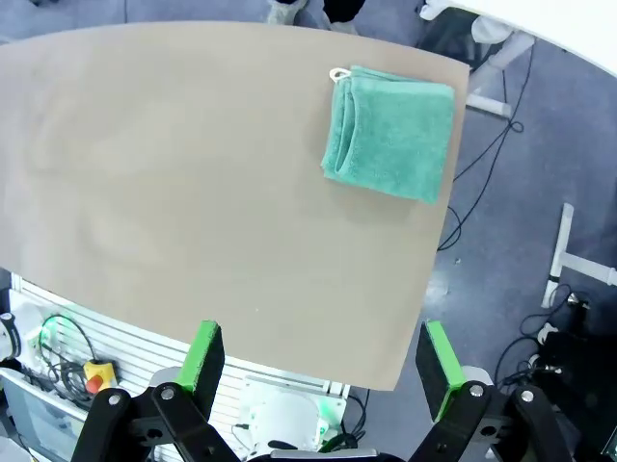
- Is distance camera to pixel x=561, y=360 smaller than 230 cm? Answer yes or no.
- yes
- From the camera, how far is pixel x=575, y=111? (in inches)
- Its depth is about 49.5 in.
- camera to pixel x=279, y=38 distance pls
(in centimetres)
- About 53.0 cm.
